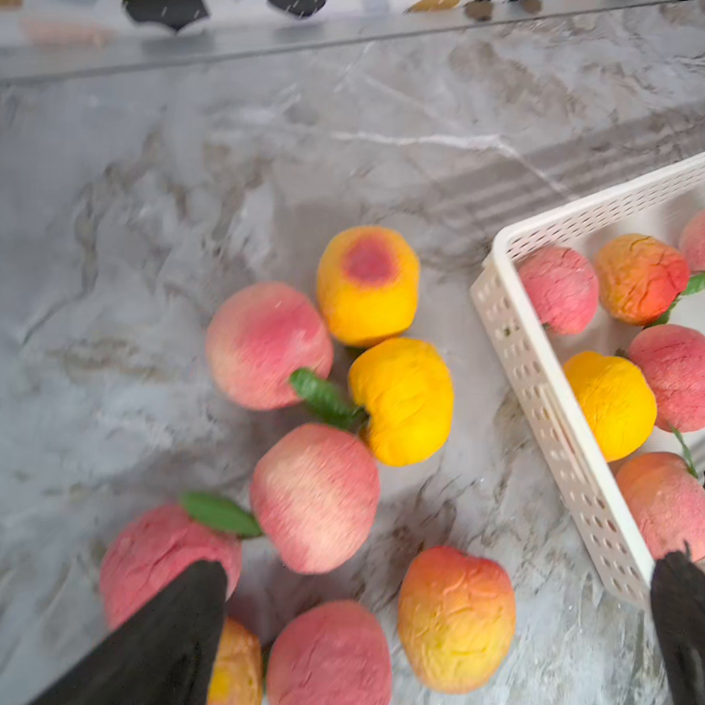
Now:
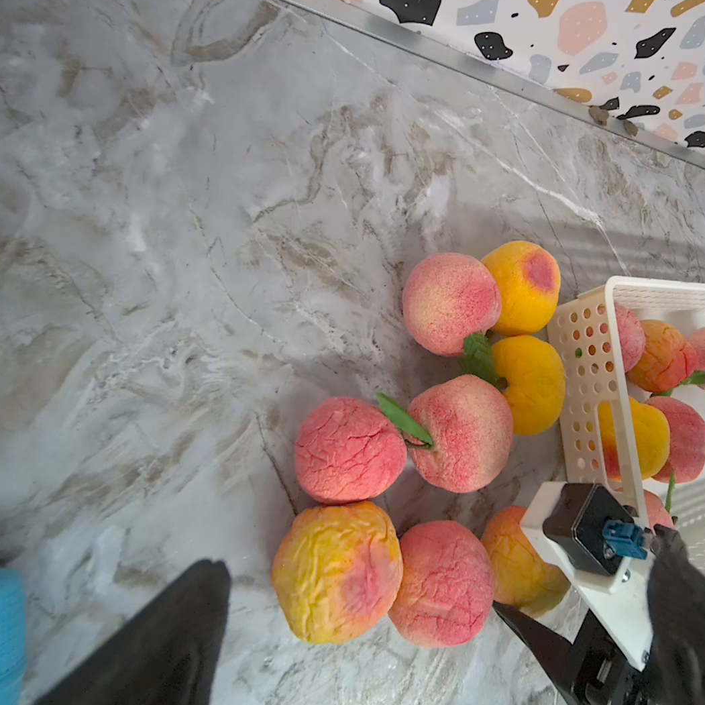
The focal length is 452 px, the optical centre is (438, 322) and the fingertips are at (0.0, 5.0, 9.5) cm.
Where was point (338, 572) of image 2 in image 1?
out of view
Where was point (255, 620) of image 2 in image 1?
out of view
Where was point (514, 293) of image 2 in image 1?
[343, 302]
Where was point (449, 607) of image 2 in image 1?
out of view
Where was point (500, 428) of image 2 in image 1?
[329, 490]
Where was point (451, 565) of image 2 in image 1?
[303, 679]
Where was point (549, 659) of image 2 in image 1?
out of view
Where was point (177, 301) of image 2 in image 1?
out of view
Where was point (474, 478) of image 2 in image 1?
[313, 562]
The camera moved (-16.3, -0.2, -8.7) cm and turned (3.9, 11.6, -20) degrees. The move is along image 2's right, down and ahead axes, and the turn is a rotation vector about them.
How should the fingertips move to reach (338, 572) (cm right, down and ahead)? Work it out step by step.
Same point in image 1: out of view, so can't triangulate
Depth by eye ≈ 23.2 cm
Right of the camera ≈ -5.1 cm
Down from the camera ≈ 12.0 cm
Offset = (right, down, depth) - fingertips = (-5.1, 12.0, 23.2) - (0.0, 5.0, 9.5) = (-5.1, 7.0, 13.7) cm
If I closed now, would that point be between the fingertips? no
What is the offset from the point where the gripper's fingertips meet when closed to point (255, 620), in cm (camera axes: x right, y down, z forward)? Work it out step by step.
Same point in image 1: out of view, so can't triangulate
Depth by eye ≈ 26.3 cm
Right of the camera ≈ -10.6 cm
Down from the camera ≈ 16.2 cm
Offset = (right, down, depth) - fingertips = (-10.6, 16.2, 26.3) - (0.0, 5.0, 9.5) = (-10.6, 11.2, 16.8) cm
If I closed now, would that point be between the fingertips? no
